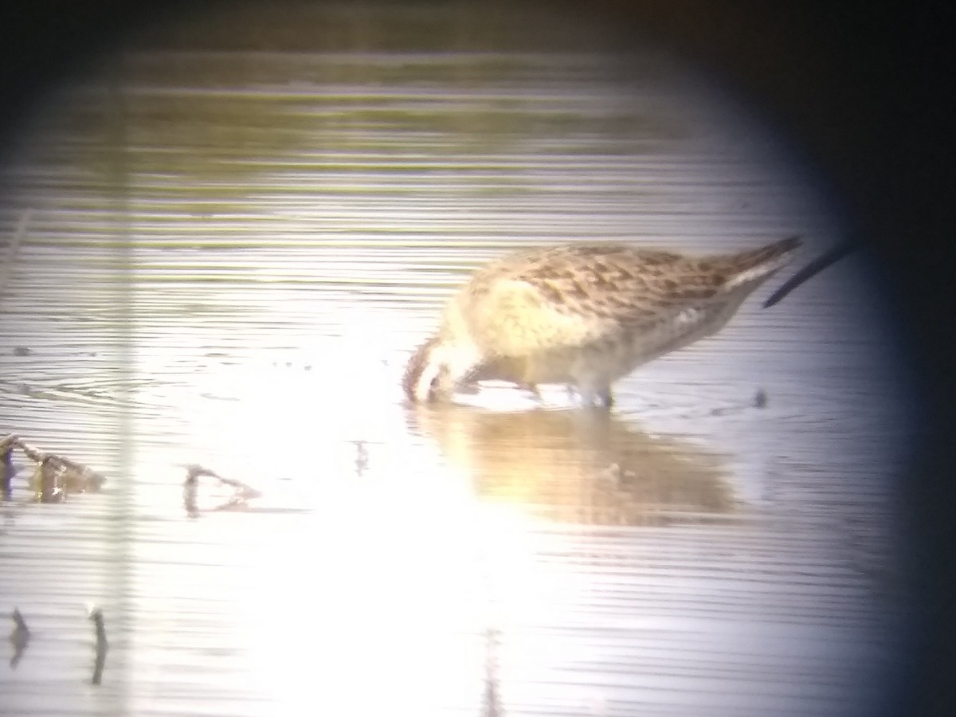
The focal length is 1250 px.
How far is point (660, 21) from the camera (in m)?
0.700
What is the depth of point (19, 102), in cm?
71.8
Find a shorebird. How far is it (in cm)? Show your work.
Pixel: (583, 315)
Opposite edges: (411, 358), (789, 257)
Apparent size = sqrt((789 - 411)^2 + (358 - 257)^2) = 391 px
True size ≈ 22.0 cm
Depth = focal length * true size / apparent size = 1250 * 22.0 / 391 = 70.3 cm
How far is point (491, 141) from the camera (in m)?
0.703
